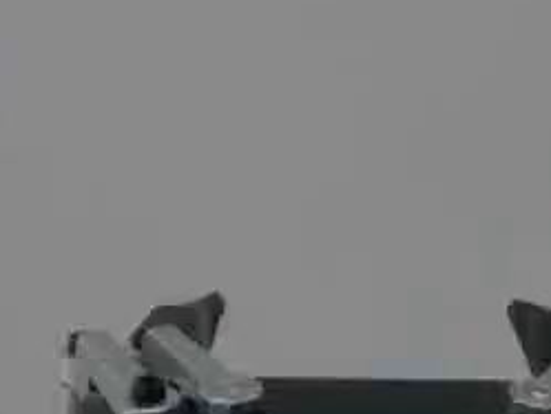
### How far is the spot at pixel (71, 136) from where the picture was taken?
0.552 meters

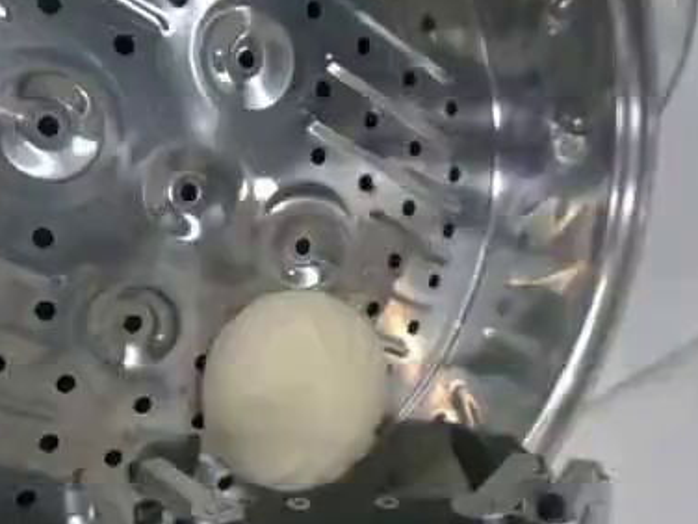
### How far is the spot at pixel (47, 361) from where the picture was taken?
0.203 meters

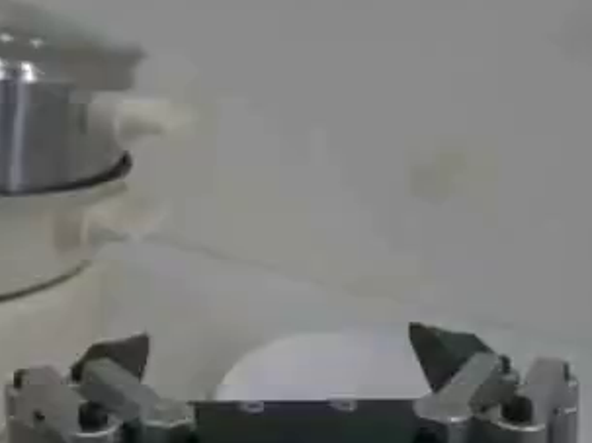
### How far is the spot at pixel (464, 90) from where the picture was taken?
0.635 meters

